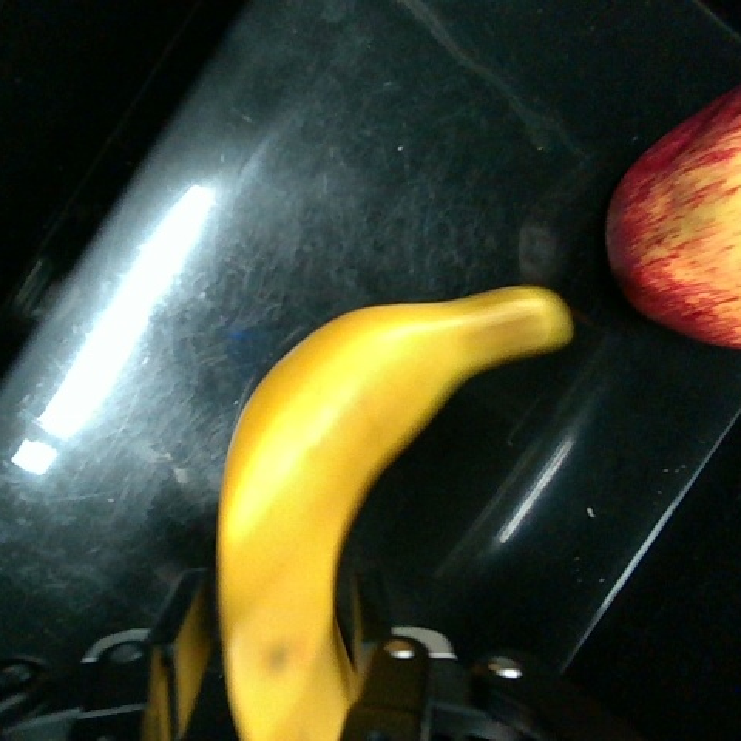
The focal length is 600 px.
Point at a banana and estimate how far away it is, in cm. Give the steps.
Pixel: (357, 389)
Edge pixels: (226, 683), (448, 301)
Apparent span = √((448 - 226)² + (683 - 301)²) = 442 px
True span ≈ 10.6 cm
Depth = focal length × true span / apparent span = 600 × 10.6 / 442 = 14.4 cm
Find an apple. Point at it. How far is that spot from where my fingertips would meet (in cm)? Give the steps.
Where the fingertips would meet: pixel (282, 603), depth ≈ 16.4 cm
Apple: pixel (707, 219), depth ≈ 14.2 cm
Forward = object depth - fingertip depth = 14.2 - 16.4 = -2.2 cm
Right of the fingertips ≈ 10.3 cm
Down from the fingertips ≈ -10.0 cm
Total distance = √(forward² + right² + down²) = √((-2.2)² + 10.3² + (-10.0)²) = 14.5 cm
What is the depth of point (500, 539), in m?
0.202
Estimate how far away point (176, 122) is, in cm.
17.7
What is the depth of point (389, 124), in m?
0.184
